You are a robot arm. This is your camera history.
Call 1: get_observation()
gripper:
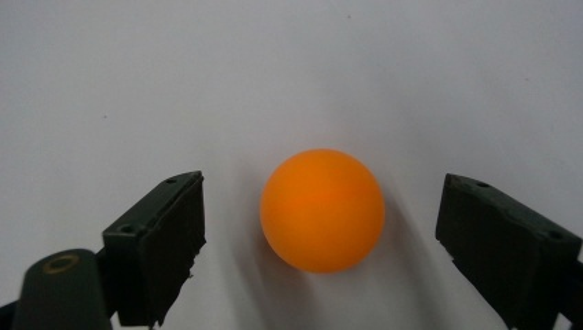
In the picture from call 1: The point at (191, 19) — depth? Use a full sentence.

Along the camera's viewing axis, the point at (191, 19) is 15.1 cm out.

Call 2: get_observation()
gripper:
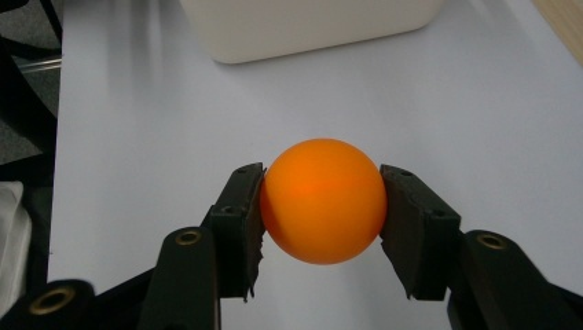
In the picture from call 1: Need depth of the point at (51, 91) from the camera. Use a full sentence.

The depth at the point at (51, 91) is 14.2 cm.

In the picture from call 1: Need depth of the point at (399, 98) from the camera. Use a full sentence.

As far as I can tell, the point at (399, 98) is 13.1 cm from the camera.

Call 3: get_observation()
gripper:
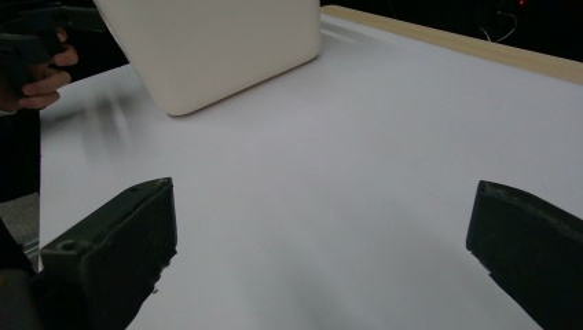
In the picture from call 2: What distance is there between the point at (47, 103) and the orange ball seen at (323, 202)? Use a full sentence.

Going straight from the point at (47, 103) to the orange ball seen at (323, 202) covers 135.8 cm.

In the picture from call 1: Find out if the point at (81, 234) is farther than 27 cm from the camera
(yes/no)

no

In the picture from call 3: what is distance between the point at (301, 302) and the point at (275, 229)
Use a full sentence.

The vector from the point at (301, 302) to the point at (275, 229) has a length of 5.9 cm.

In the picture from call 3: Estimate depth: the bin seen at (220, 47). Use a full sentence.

The bin seen at (220, 47) appears at a camera distance of 33.9 cm.

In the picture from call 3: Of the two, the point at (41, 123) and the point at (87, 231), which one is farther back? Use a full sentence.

Looking at the point at (41, 123) and the point at (87, 231), the one further back is the point at (41, 123).

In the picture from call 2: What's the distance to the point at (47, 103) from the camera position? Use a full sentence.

Relative to the camera, the point at (47, 103) sits at a depth of 107.4 cm.

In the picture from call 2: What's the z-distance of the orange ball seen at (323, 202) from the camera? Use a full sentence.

The camera sees the orange ball seen at (323, 202) at a depth of 7.5 cm.

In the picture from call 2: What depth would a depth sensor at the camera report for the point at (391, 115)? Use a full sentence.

The point at (391, 115) sits 27.6 cm from the camera.

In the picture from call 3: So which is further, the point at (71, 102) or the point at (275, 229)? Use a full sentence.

Given the point at (71, 102) and the point at (275, 229), the farther one from the lens is the point at (71, 102).

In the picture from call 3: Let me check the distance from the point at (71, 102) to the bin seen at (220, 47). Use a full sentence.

The point at (71, 102) and the bin seen at (220, 47) sit about 29.7 cm from each other.

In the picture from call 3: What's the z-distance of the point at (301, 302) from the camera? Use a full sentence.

Looking through the camera, the point at (301, 302) is about 18.3 cm away.

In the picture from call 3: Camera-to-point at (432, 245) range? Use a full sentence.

The distance between the camera and the point at (432, 245) comes out to 19.5 cm.

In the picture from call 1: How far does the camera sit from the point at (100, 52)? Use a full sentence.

The depth of the point at (100, 52) is 14.7 cm.

